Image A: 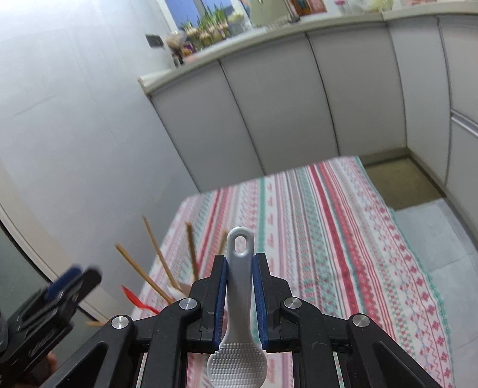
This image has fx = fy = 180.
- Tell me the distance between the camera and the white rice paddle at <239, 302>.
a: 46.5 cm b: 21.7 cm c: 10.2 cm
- c: 10.2 cm
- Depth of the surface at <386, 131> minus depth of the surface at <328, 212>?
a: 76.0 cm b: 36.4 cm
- b: 36.4 cm
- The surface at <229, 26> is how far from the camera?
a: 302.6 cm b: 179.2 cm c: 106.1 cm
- c: 106.1 cm
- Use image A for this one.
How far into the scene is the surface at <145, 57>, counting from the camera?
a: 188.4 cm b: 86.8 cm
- b: 86.8 cm
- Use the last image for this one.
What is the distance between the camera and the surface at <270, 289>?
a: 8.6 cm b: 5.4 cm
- a: 8.6 cm
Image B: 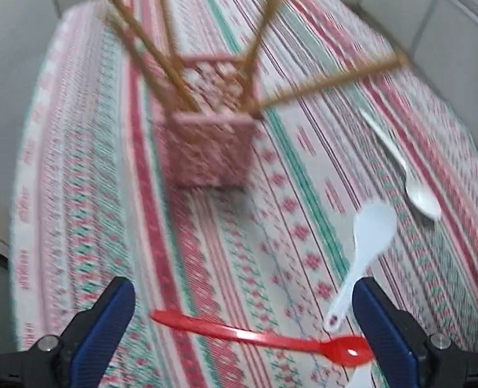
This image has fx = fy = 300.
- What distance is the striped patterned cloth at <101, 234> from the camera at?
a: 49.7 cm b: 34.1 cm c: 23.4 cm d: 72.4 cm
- c: 23.4 cm
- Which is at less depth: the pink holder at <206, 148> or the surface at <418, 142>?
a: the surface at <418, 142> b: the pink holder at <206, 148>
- b: the pink holder at <206, 148>
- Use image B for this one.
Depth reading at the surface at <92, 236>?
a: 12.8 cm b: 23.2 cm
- b: 23.2 cm
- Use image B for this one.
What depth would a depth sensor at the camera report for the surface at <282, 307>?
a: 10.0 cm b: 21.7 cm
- b: 21.7 cm
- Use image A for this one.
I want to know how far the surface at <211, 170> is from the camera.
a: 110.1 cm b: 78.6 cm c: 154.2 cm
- a: 110.1 cm
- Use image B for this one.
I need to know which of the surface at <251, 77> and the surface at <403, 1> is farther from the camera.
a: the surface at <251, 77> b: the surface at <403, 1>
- b: the surface at <403, 1>
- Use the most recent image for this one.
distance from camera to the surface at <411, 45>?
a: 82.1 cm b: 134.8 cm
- a: 82.1 cm
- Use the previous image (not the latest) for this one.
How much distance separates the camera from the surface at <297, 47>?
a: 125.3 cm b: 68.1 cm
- b: 68.1 cm
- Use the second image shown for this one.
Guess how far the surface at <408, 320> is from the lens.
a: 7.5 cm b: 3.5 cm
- a: 7.5 cm
